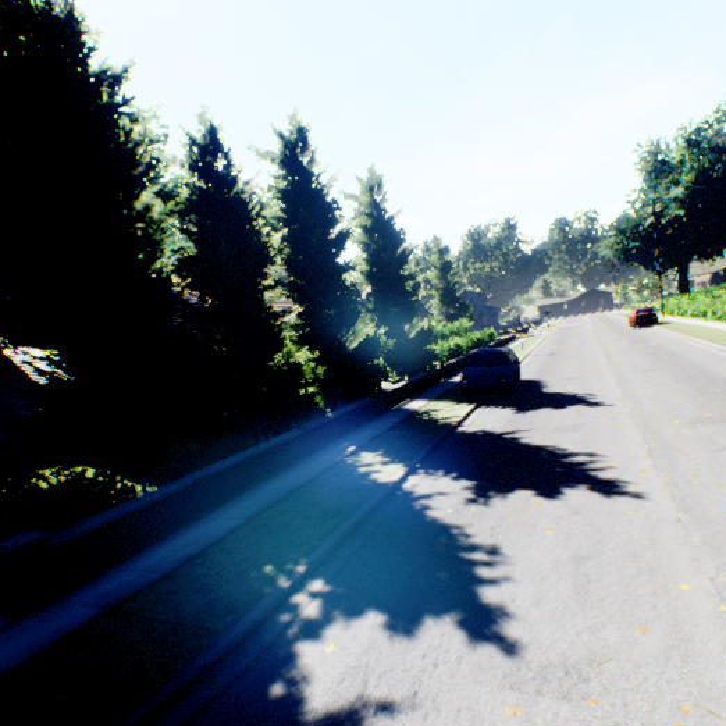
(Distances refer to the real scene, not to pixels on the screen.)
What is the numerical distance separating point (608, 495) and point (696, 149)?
220 ft

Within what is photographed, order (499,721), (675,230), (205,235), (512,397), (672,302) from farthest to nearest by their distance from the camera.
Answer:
(675,230) > (672,302) > (512,397) > (205,235) > (499,721)

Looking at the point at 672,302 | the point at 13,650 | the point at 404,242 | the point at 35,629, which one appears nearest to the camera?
the point at 13,650

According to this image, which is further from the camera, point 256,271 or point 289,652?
point 256,271

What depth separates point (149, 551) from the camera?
279 inches

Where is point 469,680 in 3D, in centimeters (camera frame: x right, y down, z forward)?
(87, 260, 345)

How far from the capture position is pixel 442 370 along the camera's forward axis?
23.8 metres

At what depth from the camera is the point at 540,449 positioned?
29.9 ft

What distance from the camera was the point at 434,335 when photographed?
70.4 feet

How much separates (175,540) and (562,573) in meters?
5.99

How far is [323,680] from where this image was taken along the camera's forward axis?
3754 millimetres

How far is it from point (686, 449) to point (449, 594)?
577 centimetres

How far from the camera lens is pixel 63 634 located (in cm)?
507

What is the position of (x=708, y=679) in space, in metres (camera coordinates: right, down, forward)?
(2.54, 2.33, 3.04)

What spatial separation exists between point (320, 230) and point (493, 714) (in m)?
14.3

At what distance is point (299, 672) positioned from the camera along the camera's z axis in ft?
12.8

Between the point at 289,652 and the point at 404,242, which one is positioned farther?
the point at 404,242

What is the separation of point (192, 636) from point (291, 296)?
11.5 meters

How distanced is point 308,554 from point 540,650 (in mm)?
3286

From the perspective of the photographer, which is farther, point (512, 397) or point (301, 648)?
point (512, 397)

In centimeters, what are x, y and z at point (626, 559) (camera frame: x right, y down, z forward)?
(293, 219, 470)

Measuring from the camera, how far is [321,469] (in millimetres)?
10171

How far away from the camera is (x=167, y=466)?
8.12 metres
